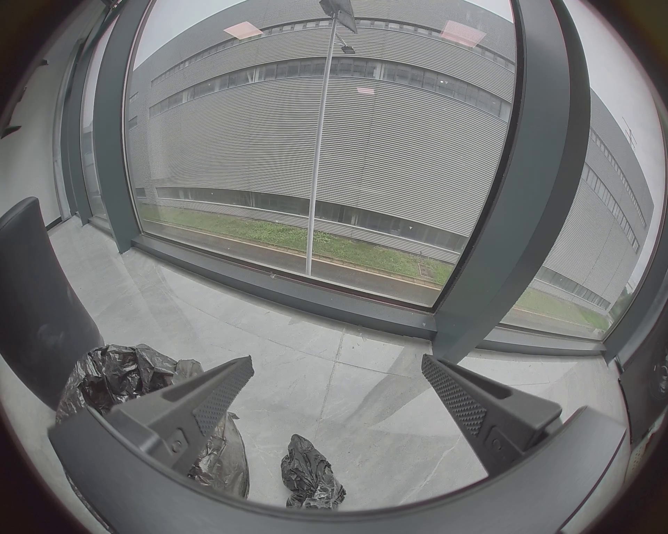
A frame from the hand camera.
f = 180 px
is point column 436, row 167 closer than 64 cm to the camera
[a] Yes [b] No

a

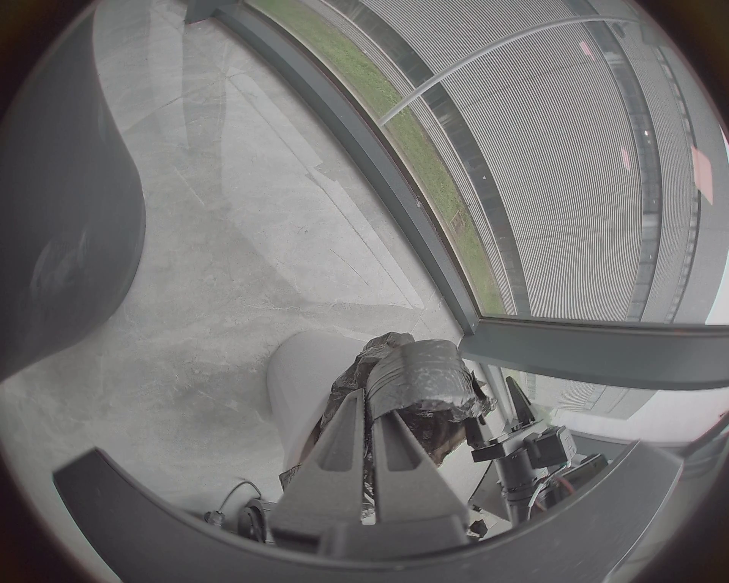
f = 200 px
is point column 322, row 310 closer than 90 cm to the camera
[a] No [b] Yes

b

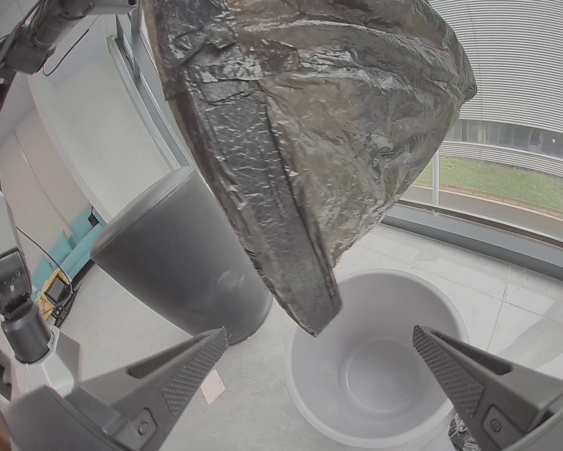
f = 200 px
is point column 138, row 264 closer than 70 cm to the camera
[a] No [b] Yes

b

